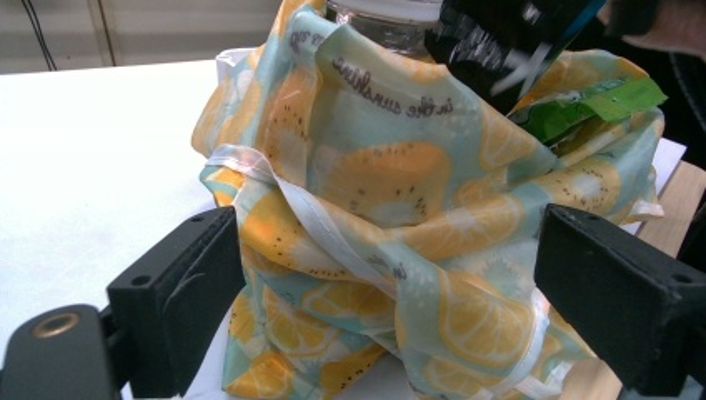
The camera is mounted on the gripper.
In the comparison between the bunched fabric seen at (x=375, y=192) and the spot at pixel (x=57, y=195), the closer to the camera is the bunched fabric seen at (x=375, y=192).
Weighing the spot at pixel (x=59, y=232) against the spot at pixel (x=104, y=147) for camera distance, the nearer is the spot at pixel (x=59, y=232).
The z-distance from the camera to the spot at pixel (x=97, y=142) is 294 mm.
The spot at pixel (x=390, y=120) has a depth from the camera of 100 mm.
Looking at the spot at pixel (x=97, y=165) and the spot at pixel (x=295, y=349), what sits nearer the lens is the spot at pixel (x=295, y=349).
